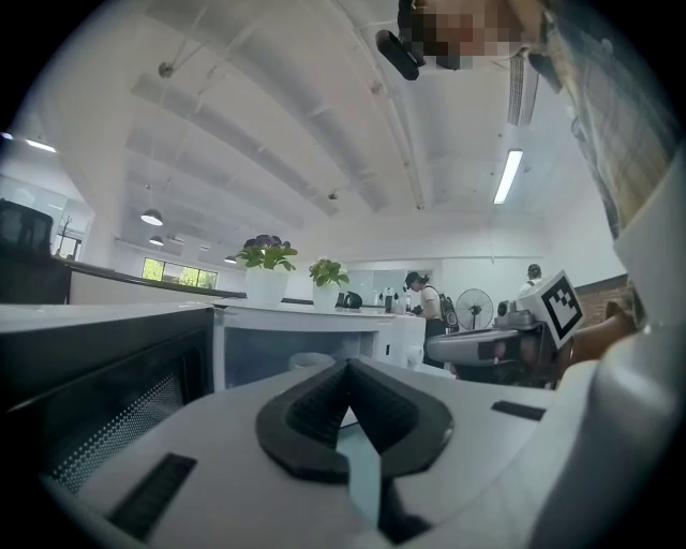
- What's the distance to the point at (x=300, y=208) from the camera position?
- around 4.32 m
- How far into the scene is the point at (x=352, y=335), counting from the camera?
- around 0.40 m
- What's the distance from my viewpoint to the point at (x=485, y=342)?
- around 0.12 m
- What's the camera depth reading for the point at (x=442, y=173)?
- around 2.43 m
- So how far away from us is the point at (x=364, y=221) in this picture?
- around 4.25 m
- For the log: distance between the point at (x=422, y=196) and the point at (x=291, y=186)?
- around 2.99 m
